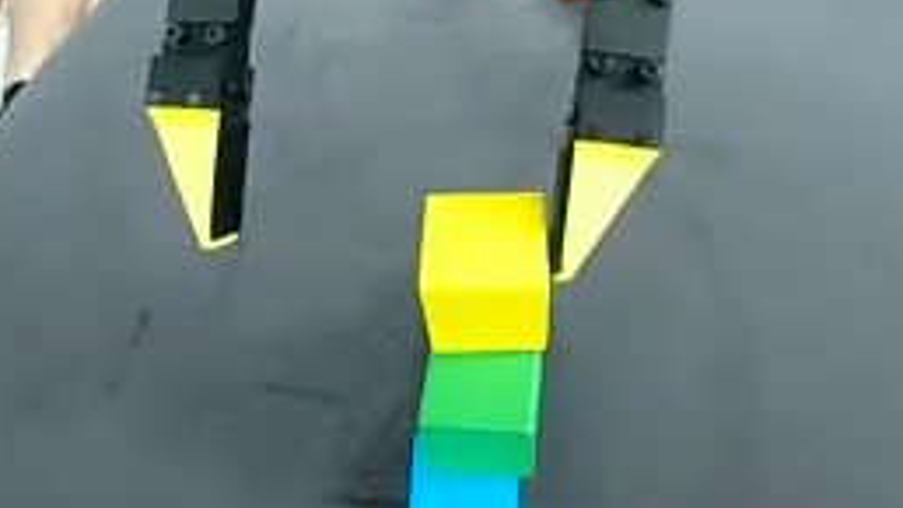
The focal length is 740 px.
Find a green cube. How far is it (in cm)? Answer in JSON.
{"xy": [484, 394], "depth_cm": 18.9}
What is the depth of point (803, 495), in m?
0.236
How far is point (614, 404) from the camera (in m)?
0.256
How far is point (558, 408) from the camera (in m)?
0.254
